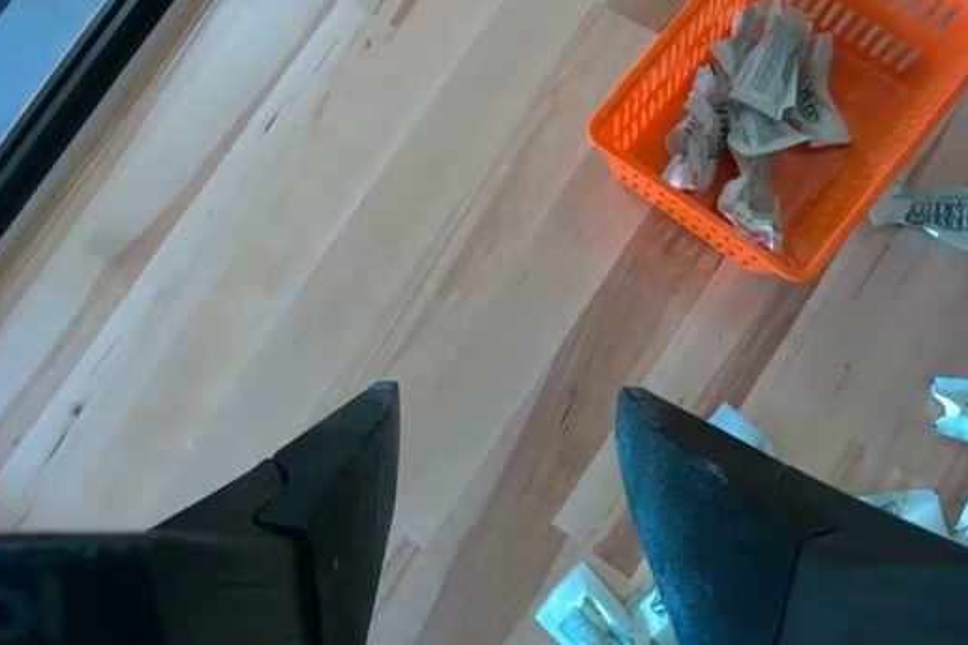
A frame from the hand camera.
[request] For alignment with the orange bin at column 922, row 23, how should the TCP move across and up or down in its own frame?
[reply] right: 0.202 m and up: 0.086 m
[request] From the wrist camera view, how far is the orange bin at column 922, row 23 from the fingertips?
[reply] approximately 0.304 m
